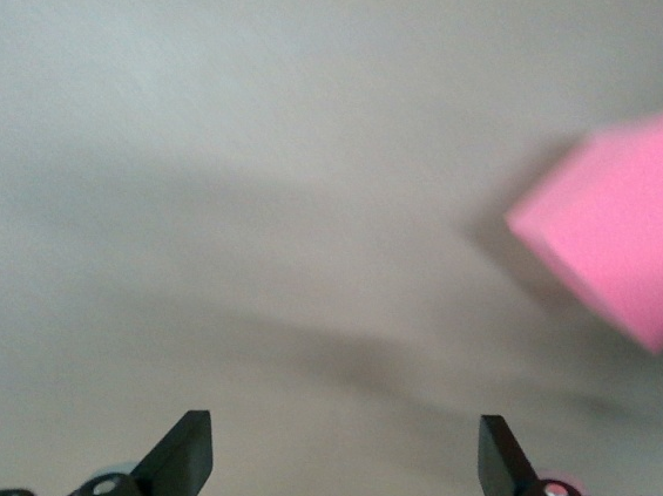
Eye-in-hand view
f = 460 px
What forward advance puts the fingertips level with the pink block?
0.3 in.
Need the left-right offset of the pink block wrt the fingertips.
Right: 4.1 in.
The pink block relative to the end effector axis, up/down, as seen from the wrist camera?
Up: 3.1 in.
